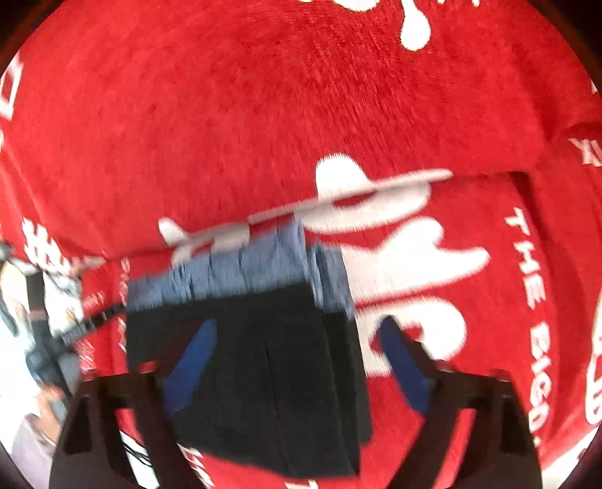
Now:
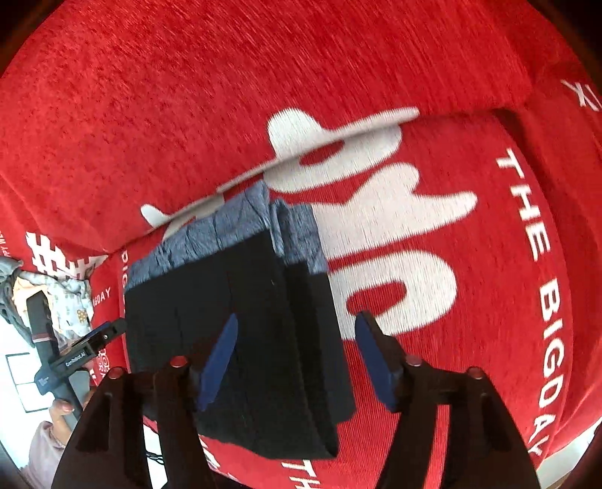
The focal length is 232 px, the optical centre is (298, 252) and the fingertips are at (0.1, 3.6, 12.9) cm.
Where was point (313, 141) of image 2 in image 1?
[355, 188]
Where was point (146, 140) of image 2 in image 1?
[183, 154]
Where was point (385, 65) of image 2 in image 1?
[432, 127]
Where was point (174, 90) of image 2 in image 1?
[223, 109]
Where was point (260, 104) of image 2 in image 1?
[312, 144]
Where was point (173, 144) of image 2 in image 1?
[211, 165]
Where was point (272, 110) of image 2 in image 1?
[324, 152]
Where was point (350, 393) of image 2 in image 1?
[370, 423]
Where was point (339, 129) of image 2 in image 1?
[381, 181]
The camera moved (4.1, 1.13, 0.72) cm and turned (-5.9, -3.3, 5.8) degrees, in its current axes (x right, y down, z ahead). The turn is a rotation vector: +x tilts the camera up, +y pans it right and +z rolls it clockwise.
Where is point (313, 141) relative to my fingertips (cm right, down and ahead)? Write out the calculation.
In image 1: (355, 188)
Lens distortion: small
Corrected for the turn = (355, 188) rotated by (5.9, 3.3, -5.8) degrees = (363, 154)
Disparity in x = 363 − 313 = 50 px
Pixels from centre = 363 − 298 = 65 px
Depth = (focal length × move right − pixels from centre × move ahead) ÷ disparity = (232 × 4.1 − 65 × 0.72) ÷ 50 = (951.2 − 46.8) ÷ 50 = 904.4 ÷ 50 = 18.1 cm
Right of the camera ≈ 1.3 cm
Down from the camera ≈ -9.4 cm
From the fingertips = (right, down, depth) − fingertips = (1.3, -9.4, 18.1) − (0.1, 3.6, 12.9) = (1.2, -13.0, 5.2) cm
Between the fingers? no
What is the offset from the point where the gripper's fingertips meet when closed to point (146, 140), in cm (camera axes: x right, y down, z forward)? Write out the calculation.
In image 1: (183, 154)
Lens distortion: too large to triangulate
Depth ≈ 16.4 cm
Right of the camera ≈ -14.2 cm
Down from the camera ≈ -10.5 cm
From the fingertips = (right, down, depth) − fingertips = (-14.2, -10.5, 16.4) − (0.1, 3.6, 12.9) = (-14.3, -14.1, 3.5) cm
Between the fingers? no
